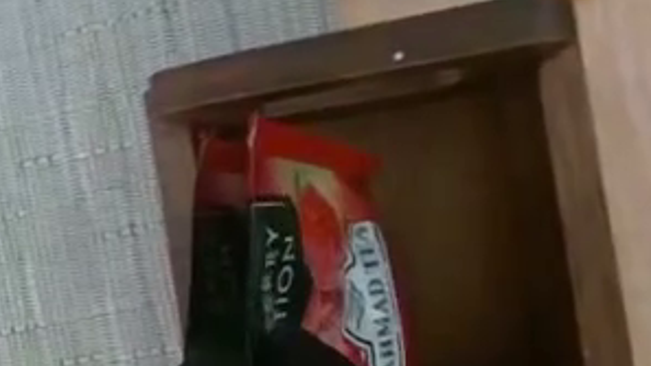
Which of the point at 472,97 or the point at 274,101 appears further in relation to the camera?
the point at 472,97

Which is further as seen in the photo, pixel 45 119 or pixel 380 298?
pixel 45 119

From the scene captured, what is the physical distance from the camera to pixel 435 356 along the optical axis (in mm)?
182

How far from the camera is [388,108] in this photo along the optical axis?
0.183 m

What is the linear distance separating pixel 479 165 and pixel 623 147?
0.107 feet

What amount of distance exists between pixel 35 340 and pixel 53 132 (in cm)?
5.8

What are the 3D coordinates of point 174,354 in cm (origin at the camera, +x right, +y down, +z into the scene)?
(-4.0, 4.5, 18.3)

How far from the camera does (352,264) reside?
0.131 meters

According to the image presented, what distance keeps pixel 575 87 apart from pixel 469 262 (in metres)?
0.064

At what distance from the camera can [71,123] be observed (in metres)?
0.184

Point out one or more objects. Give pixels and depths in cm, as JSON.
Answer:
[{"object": "red sachet", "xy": [332, 262], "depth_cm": 12.3}]

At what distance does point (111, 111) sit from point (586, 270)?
0.388 ft

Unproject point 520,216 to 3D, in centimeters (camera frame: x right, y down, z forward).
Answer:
(4.5, 0.8, 18.3)

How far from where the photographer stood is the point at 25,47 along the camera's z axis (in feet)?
0.604

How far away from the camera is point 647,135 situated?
18.3 centimetres

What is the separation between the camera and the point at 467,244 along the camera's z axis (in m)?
0.183

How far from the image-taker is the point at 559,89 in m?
0.131

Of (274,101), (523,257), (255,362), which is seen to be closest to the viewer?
(255,362)
